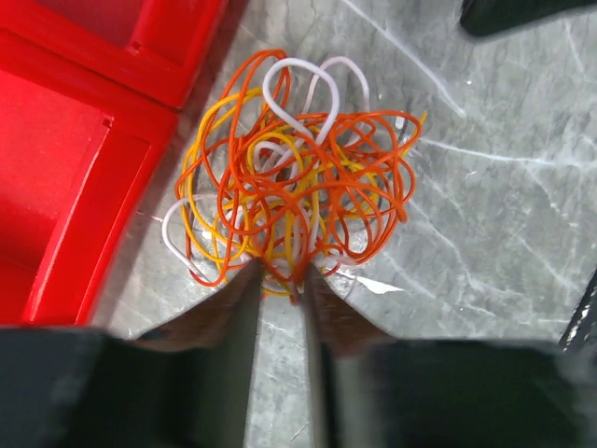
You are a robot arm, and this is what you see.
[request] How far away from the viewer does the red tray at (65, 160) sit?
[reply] Close to 181mm.
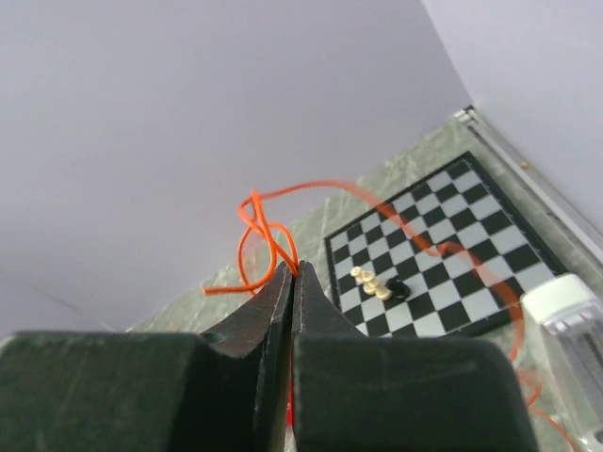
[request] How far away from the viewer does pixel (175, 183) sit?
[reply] Close to 850mm.
